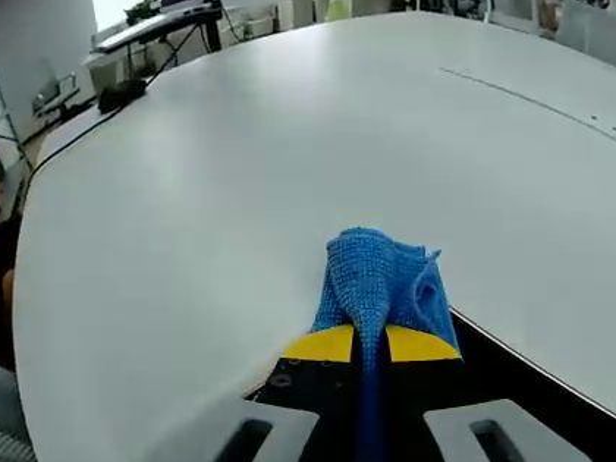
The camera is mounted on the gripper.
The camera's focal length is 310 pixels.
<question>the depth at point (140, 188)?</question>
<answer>Around 247 mm.</answer>
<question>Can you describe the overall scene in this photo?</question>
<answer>A gripper with yellow and black fingers holds a piece of blue textured fabric over a large, mostly bare white surface with rounded edges. A dark cable runs along the left side, and a dark object with a straight edge lies near the gripper at the lower right. Furniture and other items are visible in the background of the room.</answer>
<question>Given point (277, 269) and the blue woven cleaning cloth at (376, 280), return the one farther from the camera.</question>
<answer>Point (277, 269).</answer>
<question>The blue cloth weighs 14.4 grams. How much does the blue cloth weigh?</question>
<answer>14.4 grams</answer>
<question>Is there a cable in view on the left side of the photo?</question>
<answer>Yes, a dark cable runs along the left side.</answer>
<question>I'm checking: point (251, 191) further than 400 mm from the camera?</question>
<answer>No.</answer>
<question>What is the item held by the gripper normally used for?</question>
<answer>It is a cloth, normally used for wiping and cleaning surfaces.</answer>
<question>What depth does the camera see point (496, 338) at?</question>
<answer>Around 118 mm.</answer>
